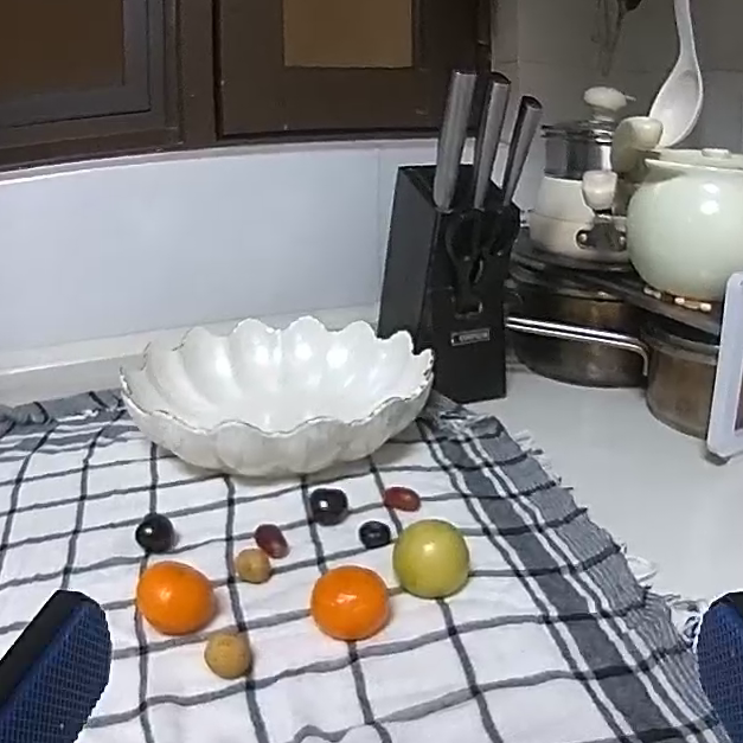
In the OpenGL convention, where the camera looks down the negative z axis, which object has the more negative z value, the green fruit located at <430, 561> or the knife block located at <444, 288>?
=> the knife block
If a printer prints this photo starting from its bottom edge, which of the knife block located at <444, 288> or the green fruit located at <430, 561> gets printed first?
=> the green fruit
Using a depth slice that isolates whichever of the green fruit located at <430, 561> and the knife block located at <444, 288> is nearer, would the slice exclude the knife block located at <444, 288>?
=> yes
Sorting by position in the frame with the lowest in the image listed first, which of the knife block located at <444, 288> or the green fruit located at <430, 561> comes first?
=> the green fruit
